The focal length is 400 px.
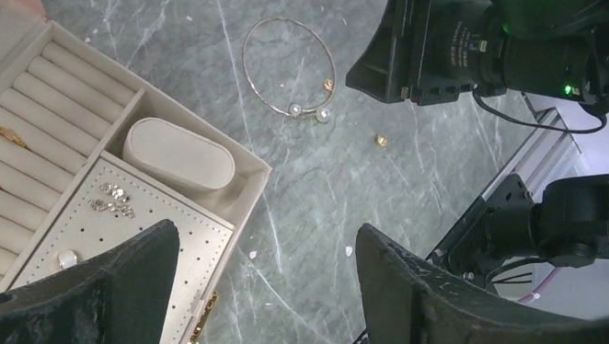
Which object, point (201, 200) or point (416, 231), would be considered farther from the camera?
point (416, 231)

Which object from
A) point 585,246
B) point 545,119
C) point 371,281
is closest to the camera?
point 371,281

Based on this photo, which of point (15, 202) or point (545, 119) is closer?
point (15, 202)

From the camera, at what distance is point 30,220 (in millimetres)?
215

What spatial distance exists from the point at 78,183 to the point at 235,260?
15.6cm

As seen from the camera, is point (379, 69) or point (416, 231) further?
point (416, 231)

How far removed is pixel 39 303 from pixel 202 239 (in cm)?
18.7

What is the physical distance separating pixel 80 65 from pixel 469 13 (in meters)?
0.260

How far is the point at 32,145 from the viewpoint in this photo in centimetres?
22.4

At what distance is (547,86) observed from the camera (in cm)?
24.5

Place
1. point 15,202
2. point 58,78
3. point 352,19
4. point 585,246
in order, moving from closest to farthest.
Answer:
point 15,202 → point 58,78 → point 585,246 → point 352,19

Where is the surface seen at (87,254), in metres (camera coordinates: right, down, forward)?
(-0.125, 0.047, 0.220)

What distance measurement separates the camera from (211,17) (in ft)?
1.251

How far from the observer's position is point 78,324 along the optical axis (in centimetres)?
7.3

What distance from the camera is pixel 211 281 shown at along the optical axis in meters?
0.248

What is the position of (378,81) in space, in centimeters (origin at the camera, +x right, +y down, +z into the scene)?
(6.3, -7.8, 35.0)

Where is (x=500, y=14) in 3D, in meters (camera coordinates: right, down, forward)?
(0.110, -0.088, 0.230)

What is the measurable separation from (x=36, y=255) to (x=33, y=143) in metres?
0.066

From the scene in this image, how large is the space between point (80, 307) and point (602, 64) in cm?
26.8

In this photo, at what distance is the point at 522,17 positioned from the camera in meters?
0.219

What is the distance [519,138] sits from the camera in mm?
614

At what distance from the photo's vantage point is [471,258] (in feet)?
1.611

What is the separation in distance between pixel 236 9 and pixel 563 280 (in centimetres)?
58.7
